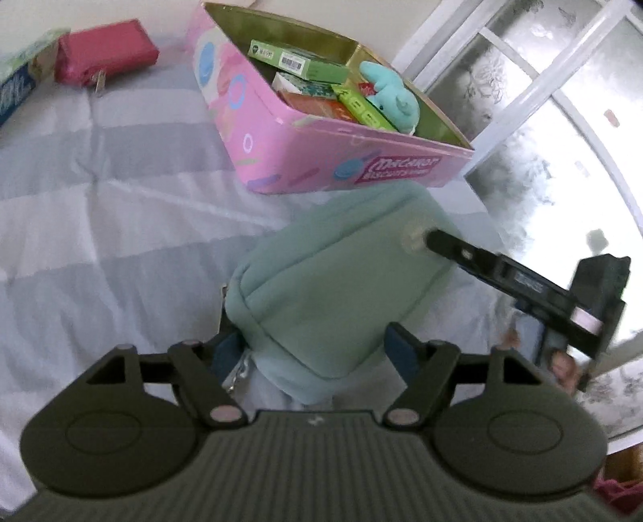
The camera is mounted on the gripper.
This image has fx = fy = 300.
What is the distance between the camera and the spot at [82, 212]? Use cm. Around 13.9 cm.
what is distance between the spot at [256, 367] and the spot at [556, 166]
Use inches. Around 22.1 in.
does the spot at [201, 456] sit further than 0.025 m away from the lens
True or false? True.
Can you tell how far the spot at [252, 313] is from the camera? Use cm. Around 12.9 cm.
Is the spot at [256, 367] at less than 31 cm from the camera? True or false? True.
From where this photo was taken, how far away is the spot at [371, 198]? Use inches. Around 8.4 in.
